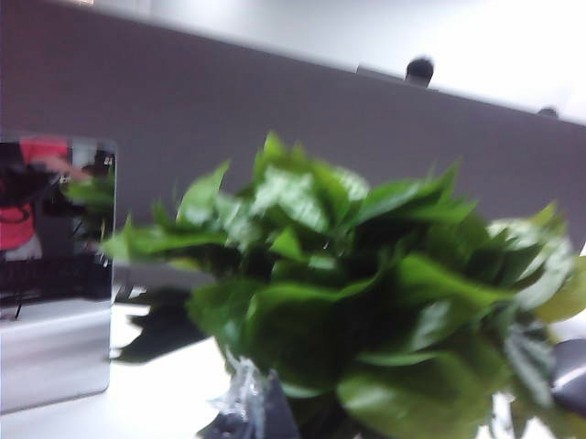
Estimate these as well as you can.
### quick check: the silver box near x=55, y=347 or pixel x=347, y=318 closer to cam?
pixel x=347, y=318

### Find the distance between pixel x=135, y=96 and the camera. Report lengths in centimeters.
56.0 centimeters

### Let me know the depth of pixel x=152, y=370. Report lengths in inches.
17.6 inches

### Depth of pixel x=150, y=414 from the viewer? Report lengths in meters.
0.395 meters

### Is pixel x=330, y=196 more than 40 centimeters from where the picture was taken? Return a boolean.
false

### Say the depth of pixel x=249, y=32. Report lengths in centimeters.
385.0 centimeters

